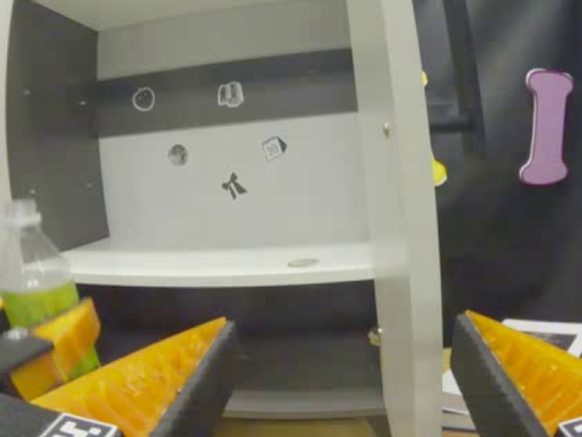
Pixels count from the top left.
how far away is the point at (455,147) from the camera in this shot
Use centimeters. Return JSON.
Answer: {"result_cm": 86.6}
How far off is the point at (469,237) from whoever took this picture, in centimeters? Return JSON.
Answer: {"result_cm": 91.5}
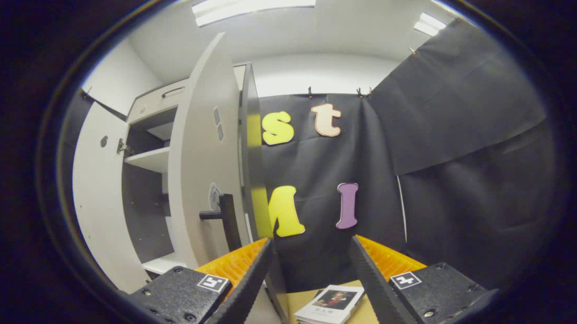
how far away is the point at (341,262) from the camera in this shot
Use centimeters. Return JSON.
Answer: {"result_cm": 74.4}
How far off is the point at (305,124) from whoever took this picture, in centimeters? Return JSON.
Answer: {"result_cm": 94.9}
